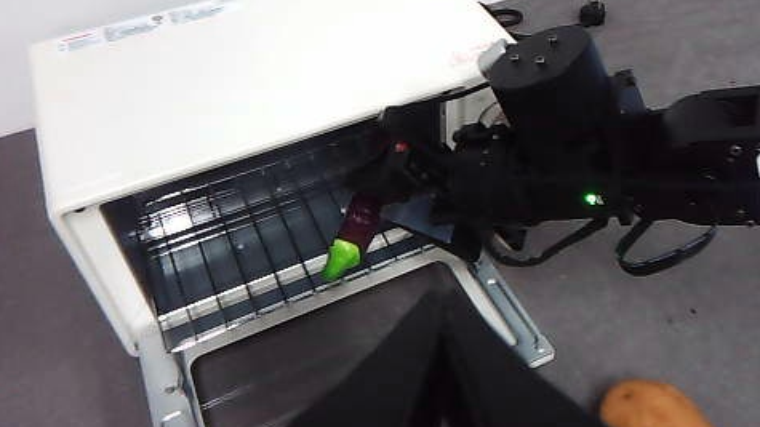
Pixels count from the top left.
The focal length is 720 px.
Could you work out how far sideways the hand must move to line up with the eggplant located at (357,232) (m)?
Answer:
Around 0.066 m left.
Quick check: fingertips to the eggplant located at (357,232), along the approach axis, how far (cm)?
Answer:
Approximately 40.3 cm.
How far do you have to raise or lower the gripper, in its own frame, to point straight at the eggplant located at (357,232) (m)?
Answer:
Move 0.173 m down.
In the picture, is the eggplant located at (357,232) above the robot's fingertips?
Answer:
Yes.
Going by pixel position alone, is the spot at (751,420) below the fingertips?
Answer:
Yes.
